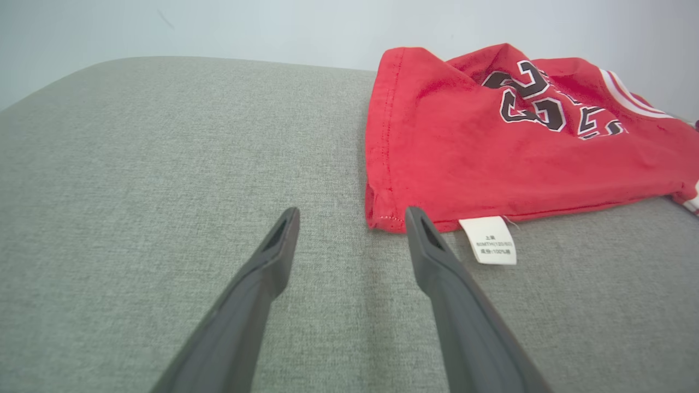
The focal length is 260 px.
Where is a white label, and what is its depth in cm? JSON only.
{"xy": [486, 228], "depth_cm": 14.9}
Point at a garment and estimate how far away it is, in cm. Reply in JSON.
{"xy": [513, 137], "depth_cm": 23.0}
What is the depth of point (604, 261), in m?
0.158
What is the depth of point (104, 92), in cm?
23.8
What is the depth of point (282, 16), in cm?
45.7
